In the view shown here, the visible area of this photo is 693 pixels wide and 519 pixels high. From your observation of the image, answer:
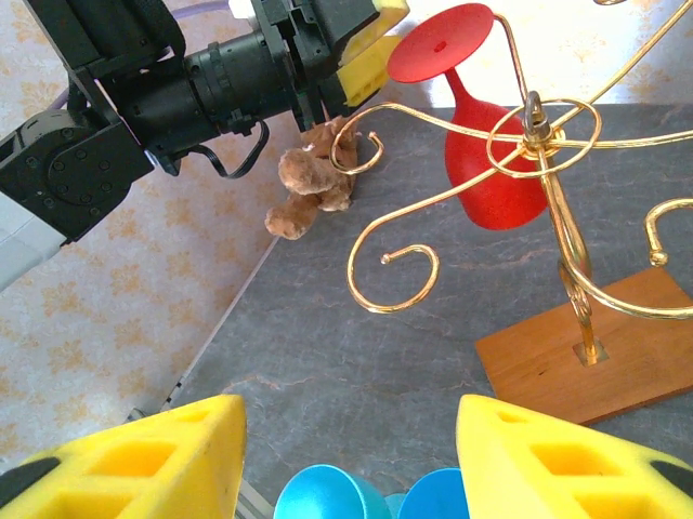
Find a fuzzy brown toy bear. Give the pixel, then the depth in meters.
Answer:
[309, 184], 0.639 meters

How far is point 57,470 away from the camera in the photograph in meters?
0.061

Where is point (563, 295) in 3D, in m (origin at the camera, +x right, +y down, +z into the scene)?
(0.251, 0.047, 0.498)

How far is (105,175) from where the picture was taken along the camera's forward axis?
0.845 feet

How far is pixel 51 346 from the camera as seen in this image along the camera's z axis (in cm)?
63.4

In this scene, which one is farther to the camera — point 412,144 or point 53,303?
point 412,144

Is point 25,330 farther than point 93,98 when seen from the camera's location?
Yes

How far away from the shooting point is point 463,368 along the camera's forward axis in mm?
507

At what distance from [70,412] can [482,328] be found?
0.652 meters

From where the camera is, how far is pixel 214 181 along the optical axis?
77.8 centimetres

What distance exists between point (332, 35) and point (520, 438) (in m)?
0.250

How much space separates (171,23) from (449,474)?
35.8 cm

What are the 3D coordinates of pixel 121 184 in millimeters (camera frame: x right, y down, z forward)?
(-144, -45, 265)

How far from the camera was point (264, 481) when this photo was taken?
1.808 feet

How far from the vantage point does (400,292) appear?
0.613 meters

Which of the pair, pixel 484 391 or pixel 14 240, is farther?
pixel 484 391

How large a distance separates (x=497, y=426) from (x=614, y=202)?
1.828 ft

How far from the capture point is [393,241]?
672 millimetres
